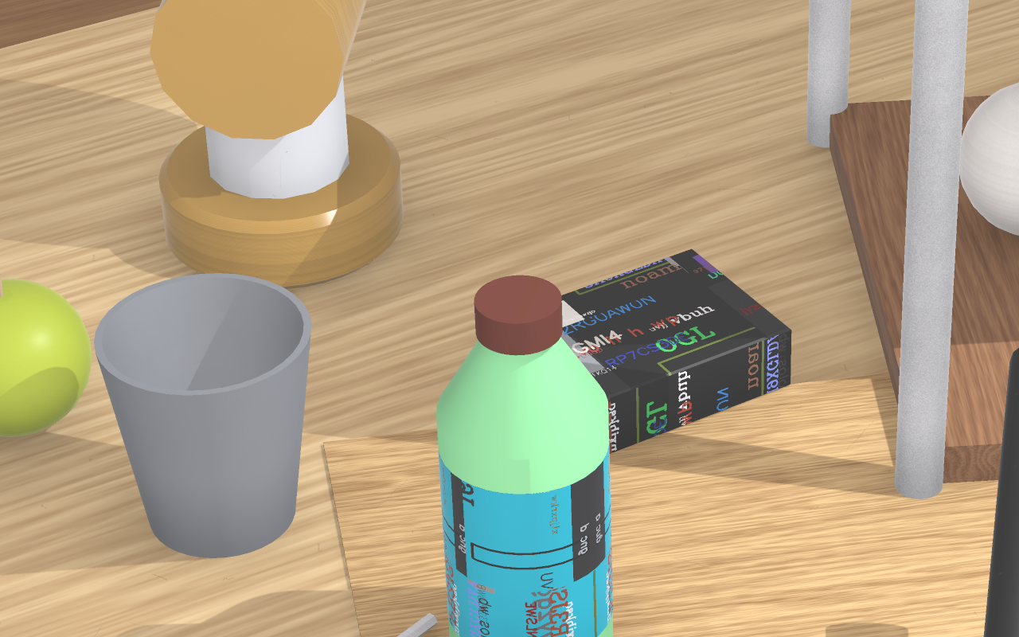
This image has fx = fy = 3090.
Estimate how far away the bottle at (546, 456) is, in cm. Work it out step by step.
Real size ≈ 5.9 cm
Opposite edges: (439, 458), (609, 455)
Size in the image = √((609 − 439)² + (458 − 455)²) = 170 px
Depth = focal length × real size ÷ size in the image = 3090 × 5.9 ÷ 170 = 107.2 cm
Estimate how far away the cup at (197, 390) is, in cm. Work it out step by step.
Real size ≈ 10.8 cm
Opposite edges: (183, 553), (208, 274)
Size in the image = √((208 − 183)² + (553 − 274)²) = 280 px
Depth = focal length × real size ÷ size in the image = 3090 × 10.8 ÷ 280 = 119.2 cm
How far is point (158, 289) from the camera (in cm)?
119.1
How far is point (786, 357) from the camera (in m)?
1.26
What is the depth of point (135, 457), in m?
1.17
